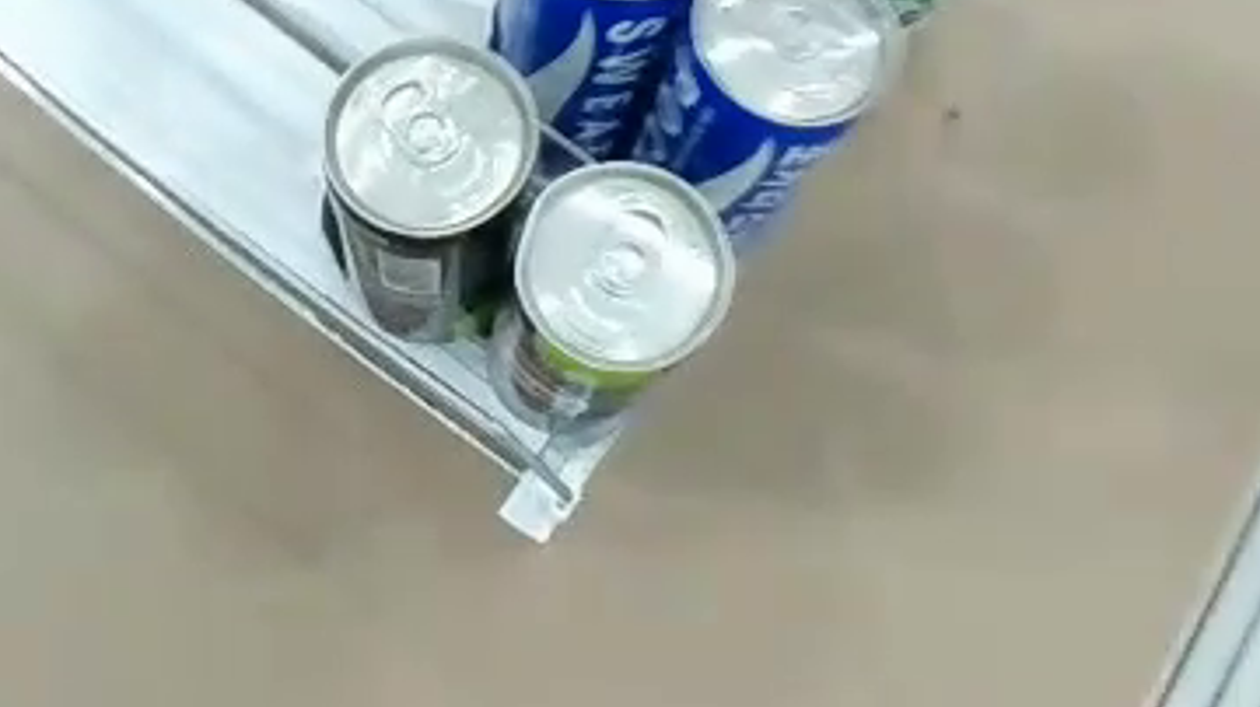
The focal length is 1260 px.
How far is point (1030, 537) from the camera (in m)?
0.454
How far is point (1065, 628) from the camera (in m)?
0.453
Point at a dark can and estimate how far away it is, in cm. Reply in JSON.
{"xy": [428, 138], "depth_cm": 28.8}
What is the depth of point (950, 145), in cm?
46.8
